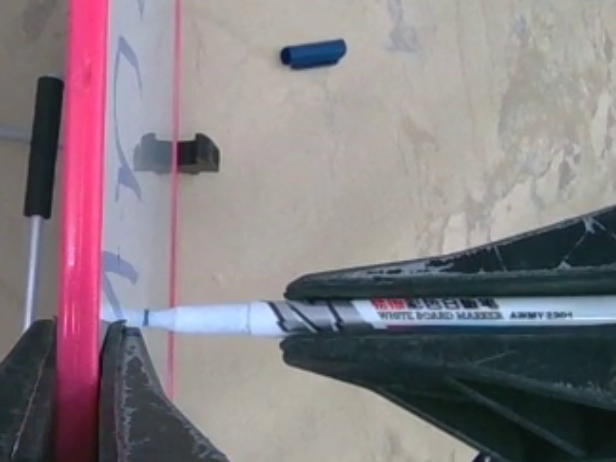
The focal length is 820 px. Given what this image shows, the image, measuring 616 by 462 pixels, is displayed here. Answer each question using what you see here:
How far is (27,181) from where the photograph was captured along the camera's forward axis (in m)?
0.382

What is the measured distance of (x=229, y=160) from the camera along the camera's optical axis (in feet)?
1.494

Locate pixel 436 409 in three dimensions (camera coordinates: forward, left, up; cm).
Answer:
(23.5, -3.3, -4.8)

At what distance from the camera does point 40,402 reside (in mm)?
99

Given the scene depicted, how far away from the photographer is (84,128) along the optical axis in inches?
4.56

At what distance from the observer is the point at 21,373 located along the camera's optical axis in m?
0.108

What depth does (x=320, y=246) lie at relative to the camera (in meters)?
0.491

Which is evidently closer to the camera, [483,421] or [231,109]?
[483,421]

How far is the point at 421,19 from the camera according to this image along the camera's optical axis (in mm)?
554

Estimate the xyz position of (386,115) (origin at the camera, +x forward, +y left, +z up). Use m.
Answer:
(0.530, -0.046, 0.073)

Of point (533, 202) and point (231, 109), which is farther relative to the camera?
point (533, 202)

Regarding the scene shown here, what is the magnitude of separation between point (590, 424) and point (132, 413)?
15.4 cm

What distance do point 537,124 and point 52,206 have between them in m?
0.365

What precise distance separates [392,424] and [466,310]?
1.058ft

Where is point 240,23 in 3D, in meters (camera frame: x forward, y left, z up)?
(0.466, 0.039, 0.118)

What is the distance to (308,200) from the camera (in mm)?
488

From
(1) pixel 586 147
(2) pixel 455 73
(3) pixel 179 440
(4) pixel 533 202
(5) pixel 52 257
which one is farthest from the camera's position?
(1) pixel 586 147

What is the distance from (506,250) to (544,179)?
1.379 ft

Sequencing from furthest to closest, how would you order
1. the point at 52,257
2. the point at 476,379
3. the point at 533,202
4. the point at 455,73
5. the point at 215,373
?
the point at 533,202 → the point at 455,73 → the point at 215,373 → the point at 52,257 → the point at 476,379

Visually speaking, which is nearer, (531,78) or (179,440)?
(179,440)

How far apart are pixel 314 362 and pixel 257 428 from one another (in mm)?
254

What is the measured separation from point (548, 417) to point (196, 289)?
24.5 centimetres

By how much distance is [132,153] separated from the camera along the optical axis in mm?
157
